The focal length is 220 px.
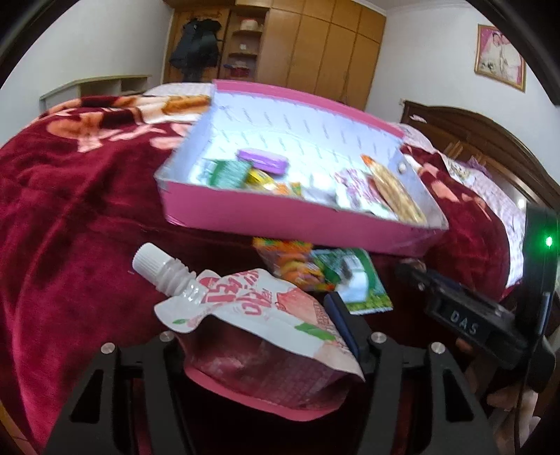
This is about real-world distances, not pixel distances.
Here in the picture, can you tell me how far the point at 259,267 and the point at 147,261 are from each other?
0.319 ft

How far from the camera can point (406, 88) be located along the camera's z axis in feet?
5.337

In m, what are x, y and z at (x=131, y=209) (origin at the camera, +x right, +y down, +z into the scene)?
(-0.124, -0.026, 0.160)

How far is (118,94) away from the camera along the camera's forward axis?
3.483 ft

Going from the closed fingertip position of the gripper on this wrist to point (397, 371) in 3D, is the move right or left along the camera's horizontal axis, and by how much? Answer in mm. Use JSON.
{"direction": "right", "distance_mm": 43}

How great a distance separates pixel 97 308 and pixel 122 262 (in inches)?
1.67

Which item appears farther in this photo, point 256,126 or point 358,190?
point 256,126

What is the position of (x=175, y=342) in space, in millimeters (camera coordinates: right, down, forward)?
(-37, 41, 71)

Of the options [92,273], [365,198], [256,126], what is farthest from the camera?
[256,126]

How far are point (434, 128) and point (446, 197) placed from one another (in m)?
1.699

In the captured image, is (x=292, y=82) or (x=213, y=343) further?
(x=292, y=82)

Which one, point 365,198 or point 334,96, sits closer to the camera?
point 365,198

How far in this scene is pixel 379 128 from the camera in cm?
24.3

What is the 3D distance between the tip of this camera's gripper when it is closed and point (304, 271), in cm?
3.3

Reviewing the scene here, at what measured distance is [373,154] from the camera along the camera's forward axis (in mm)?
279

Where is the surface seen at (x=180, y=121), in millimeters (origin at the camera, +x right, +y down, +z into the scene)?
(-187, -243, 368)

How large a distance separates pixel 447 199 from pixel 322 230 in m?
0.371

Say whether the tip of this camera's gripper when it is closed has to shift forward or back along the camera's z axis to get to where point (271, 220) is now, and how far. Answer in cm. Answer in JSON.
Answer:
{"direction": "forward", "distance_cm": 3.1}

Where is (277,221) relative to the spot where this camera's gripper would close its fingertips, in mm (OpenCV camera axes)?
(5, -48, 32)

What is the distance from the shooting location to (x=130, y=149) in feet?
0.657

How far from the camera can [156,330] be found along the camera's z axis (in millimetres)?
108

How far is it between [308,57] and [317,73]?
26.7cm

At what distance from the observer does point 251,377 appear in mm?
65

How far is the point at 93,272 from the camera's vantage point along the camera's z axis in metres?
0.119

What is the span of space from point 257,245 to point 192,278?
0.289ft

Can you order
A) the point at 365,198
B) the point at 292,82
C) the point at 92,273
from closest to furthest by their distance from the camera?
the point at 92,273
the point at 365,198
the point at 292,82

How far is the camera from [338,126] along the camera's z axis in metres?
0.252
